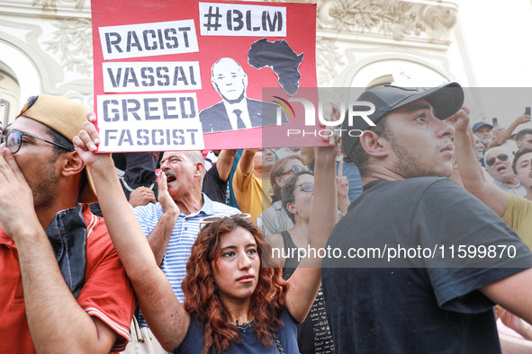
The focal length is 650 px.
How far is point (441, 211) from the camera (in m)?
1.481
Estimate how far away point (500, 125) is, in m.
1.909
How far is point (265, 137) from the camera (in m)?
1.851
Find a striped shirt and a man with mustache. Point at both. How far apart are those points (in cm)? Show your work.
Striped shirt: at (178, 238), depth ~ 235.7 cm
Man with mustache: at (176, 214), depth ~ 234.0 cm
Difference in the image plane ~ 8.9 cm
Depth difference = 235.7 - 234.0 = 1.7 cm
Straight-line distance = sqrt(difference in the image plane**2 + depth difference**2) = sqrt(8.9**2 + 1.7**2) = 9.1 cm
